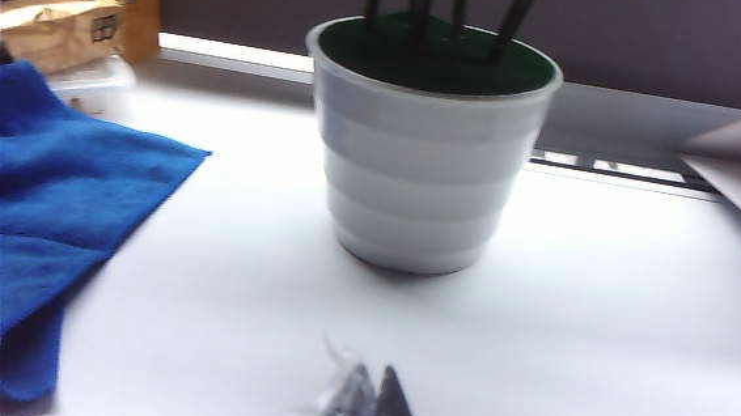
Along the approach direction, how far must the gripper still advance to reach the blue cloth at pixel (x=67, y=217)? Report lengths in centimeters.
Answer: It's 24.1cm.
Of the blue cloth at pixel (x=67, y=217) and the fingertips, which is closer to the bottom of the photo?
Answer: The fingertips are closer to the bottom edge than the blue cloth at pixel (x=67, y=217).
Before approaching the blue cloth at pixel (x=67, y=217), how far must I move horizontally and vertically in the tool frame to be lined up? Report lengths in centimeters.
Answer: Move 22.1cm left and 13.9cm down.
